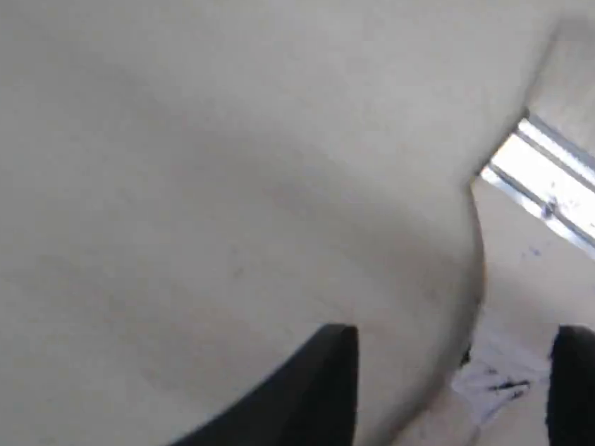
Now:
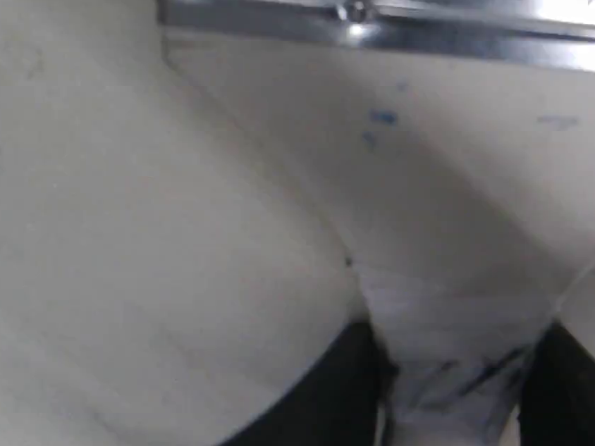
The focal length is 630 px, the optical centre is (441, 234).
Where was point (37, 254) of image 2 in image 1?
out of view
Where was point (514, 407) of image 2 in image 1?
on the gripper
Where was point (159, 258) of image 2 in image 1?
out of view
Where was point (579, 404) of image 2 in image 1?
on the gripper
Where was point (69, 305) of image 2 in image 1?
out of view
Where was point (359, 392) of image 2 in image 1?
on the gripper
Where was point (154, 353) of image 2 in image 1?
out of view
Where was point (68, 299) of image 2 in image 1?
out of view
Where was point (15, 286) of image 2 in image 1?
out of view
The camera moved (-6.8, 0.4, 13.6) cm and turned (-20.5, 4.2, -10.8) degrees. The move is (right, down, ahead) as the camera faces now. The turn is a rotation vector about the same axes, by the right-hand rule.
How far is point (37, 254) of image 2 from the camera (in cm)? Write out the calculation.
In image 1: out of view, so can't triangulate
Depth by eye: about 10.7 cm
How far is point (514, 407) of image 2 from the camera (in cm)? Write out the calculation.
In image 1: it moves with the camera, so can't triangulate
Depth by eye: about 8.6 cm
